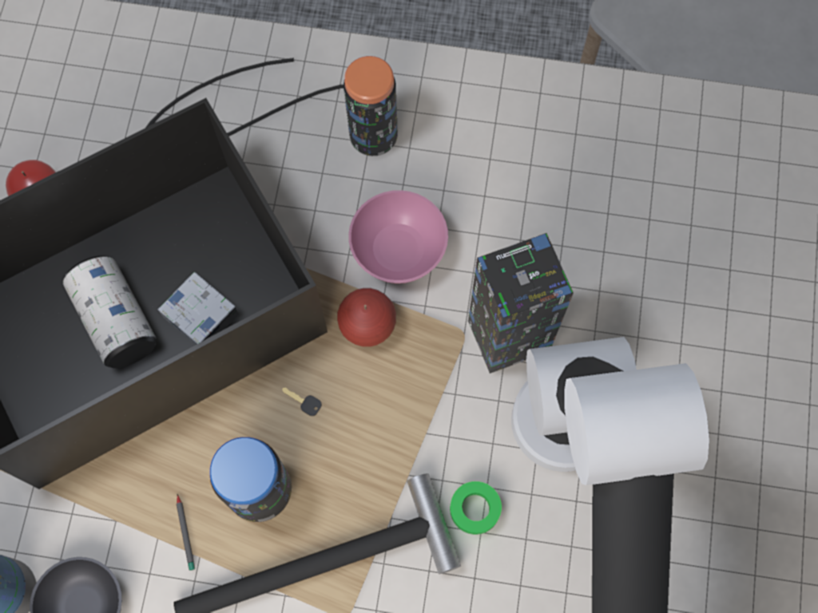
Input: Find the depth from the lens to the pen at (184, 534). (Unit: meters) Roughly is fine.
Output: approx. 1.3 m
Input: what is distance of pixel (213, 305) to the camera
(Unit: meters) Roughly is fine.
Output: approx. 1.3 m
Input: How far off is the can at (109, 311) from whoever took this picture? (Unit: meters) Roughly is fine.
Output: approx. 1.3 m
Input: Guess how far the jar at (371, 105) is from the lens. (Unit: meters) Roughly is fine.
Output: approx. 1.3 m
